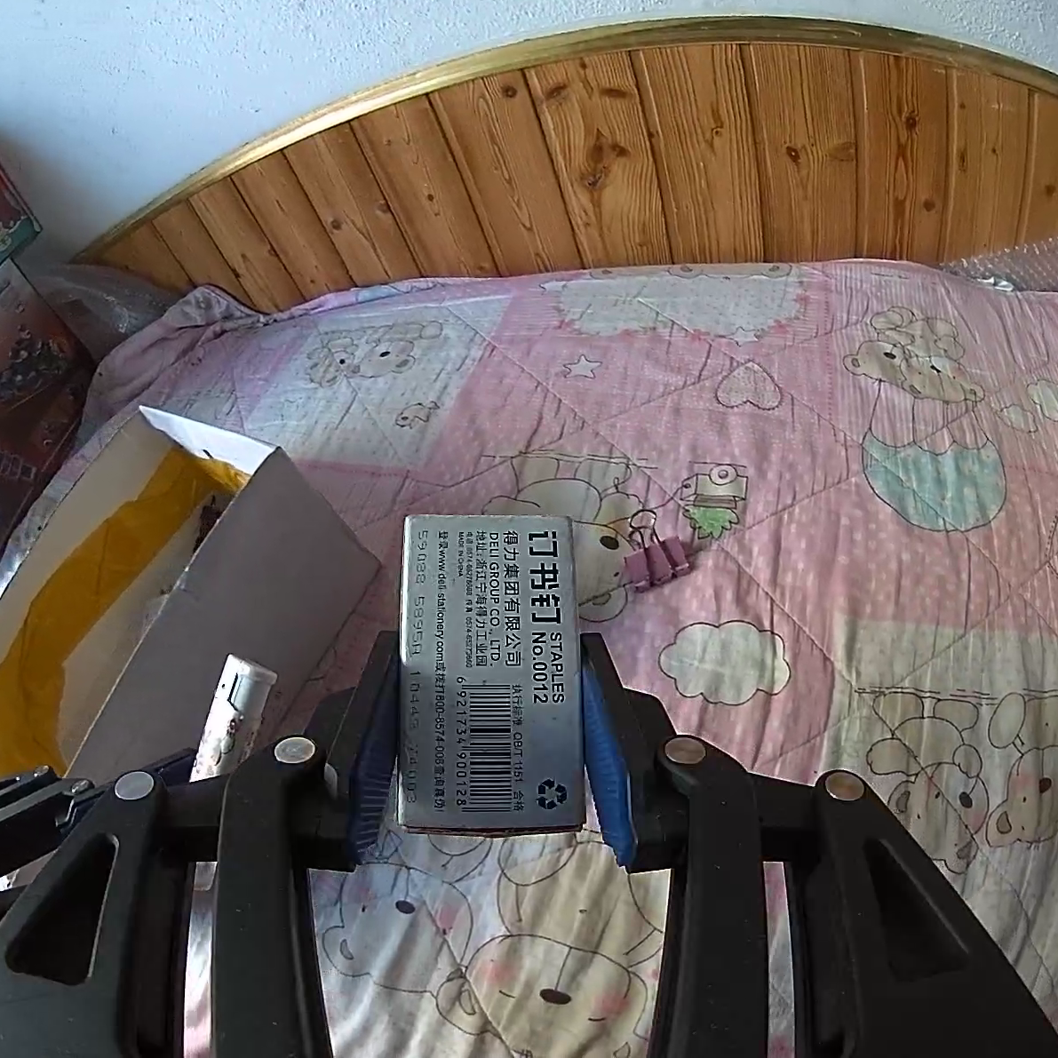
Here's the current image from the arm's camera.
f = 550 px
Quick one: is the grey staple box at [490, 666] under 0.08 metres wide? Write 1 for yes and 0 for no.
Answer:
1
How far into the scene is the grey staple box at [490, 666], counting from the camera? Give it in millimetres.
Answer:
106 millimetres.
